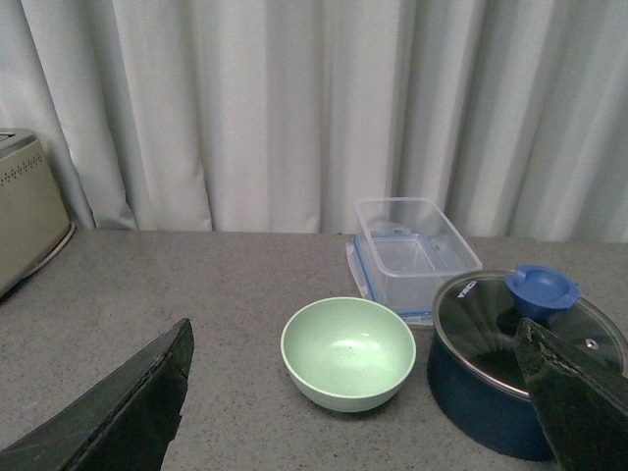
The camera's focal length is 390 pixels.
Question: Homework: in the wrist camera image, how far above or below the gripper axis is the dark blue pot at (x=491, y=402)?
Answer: Down 0.210m.

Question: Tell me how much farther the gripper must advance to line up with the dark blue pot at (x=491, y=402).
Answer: 0.137m.

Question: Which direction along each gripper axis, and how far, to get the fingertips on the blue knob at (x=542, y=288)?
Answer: Right 0.193m, then down 0.139m, then forward 0.201m.

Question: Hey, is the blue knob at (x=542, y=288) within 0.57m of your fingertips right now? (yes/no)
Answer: Yes.

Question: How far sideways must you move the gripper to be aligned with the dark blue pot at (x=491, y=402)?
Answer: Right 0.139m.

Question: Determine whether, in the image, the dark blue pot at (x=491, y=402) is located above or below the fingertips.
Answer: Below.

